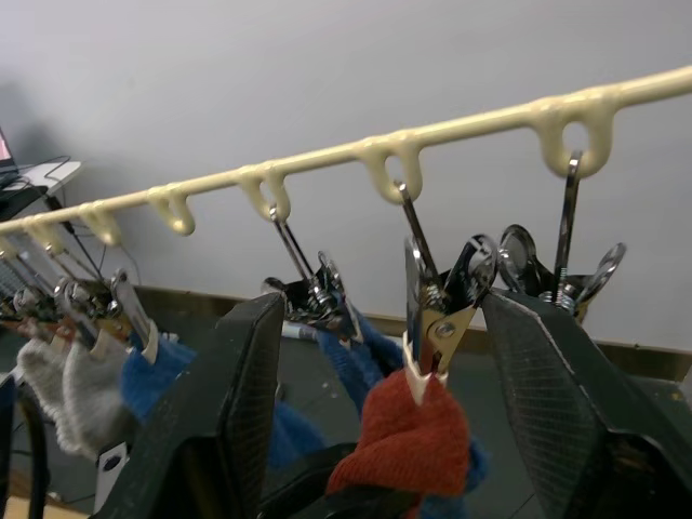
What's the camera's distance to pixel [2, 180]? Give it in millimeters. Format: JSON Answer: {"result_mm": 974}
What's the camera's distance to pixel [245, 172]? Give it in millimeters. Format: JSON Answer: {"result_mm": 151}
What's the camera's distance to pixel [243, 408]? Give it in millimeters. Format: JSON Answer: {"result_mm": 68}
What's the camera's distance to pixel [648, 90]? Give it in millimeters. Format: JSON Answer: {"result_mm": 106}
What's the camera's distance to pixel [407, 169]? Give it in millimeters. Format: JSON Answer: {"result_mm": 135}
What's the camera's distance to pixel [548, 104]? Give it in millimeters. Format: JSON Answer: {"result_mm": 115}
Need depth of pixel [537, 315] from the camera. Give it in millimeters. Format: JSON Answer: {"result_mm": 79}
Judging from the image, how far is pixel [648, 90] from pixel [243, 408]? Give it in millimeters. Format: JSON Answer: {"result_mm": 121}
